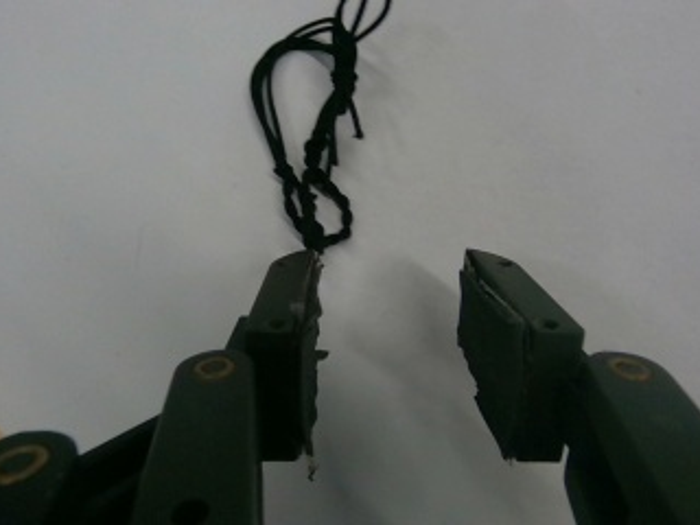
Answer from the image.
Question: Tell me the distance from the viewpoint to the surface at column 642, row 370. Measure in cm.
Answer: 6.8cm

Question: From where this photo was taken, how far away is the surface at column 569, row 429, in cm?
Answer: 7.0cm

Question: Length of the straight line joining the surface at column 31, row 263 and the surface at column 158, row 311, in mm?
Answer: 41mm

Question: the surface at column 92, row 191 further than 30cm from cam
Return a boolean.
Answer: false

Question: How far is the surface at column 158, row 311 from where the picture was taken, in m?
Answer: 0.130m

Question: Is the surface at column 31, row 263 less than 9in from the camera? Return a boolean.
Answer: true

